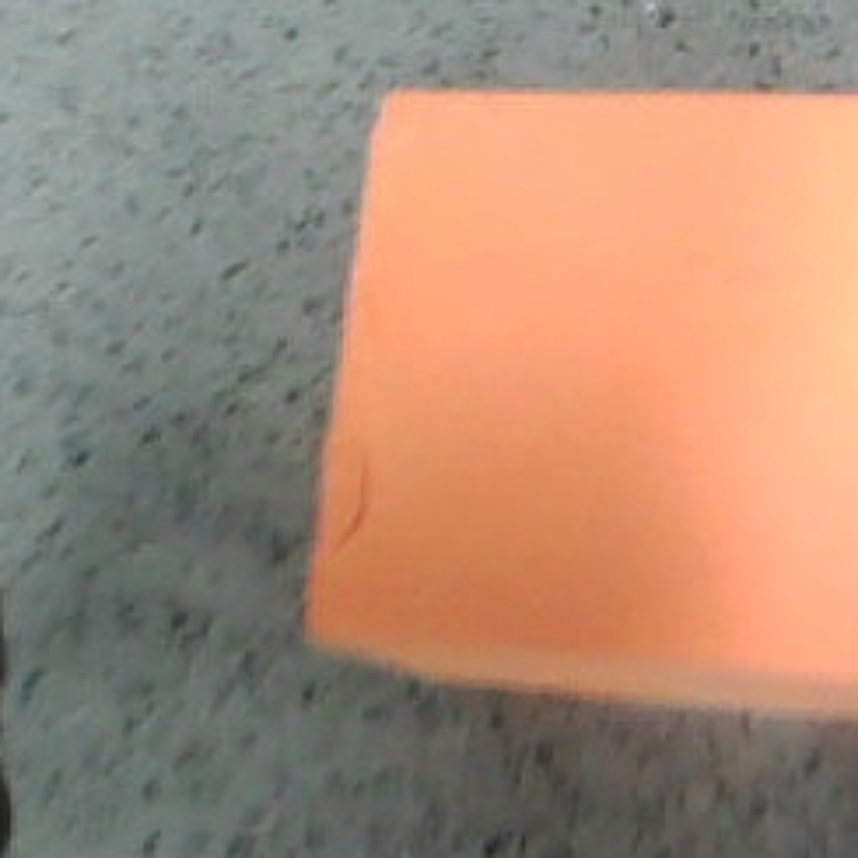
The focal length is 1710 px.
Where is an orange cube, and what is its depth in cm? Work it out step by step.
Position in the image: (632, 439)
Opposite edges: (609, 693), (652, 96)
Span in pixels = sqrt((652 - 609)^2 + (693 - 96)^2) = 599 px
Physical span ≈ 6.2 cm
Depth = focal length * physical span / span in pixels = 1710 * 6.2 / 599 = 17.7 cm
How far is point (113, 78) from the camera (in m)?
0.266
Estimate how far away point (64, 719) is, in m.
0.234
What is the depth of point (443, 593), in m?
0.170
